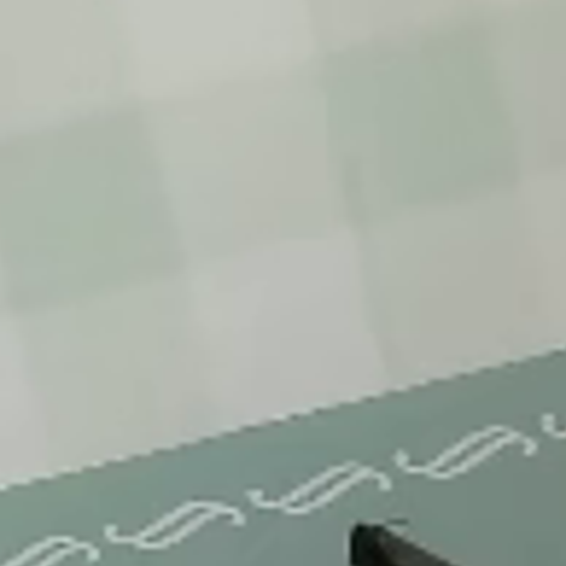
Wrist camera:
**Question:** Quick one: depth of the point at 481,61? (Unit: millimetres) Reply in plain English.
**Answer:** From the viewpoint of this photo, the point at 481,61 is 317 millimetres away.

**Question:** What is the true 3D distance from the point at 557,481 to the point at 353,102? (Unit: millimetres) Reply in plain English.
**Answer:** The straight-line distance between the point at 557,481 and the point at 353,102 is 99 millimetres.

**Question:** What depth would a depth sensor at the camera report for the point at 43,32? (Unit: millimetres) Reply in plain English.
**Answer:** From the lens, the point at 43,32 is about 301 millimetres away.

